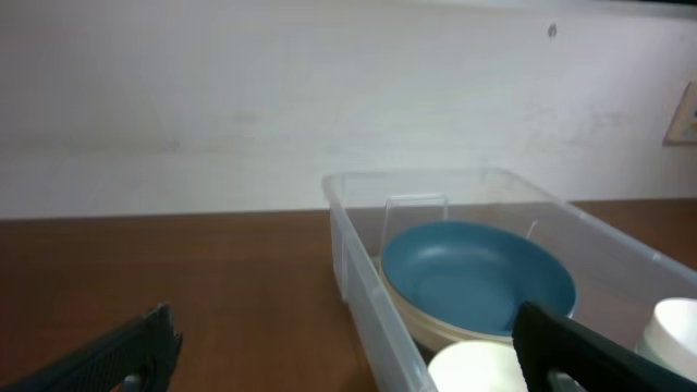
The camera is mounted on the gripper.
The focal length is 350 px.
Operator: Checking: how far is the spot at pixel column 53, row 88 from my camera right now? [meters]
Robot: 0.517
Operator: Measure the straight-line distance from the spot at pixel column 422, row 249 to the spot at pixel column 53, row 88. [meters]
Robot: 0.582
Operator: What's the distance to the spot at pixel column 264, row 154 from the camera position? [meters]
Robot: 0.614
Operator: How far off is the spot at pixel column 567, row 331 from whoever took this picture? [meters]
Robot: 0.074
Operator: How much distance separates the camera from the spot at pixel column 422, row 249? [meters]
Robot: 0.468
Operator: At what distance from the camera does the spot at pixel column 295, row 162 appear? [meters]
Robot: 0.630
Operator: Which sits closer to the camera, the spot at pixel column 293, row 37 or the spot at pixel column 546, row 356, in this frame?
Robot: spot at pixel column 546, row 356
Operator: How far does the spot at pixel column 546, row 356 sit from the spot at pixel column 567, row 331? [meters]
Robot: 0.011
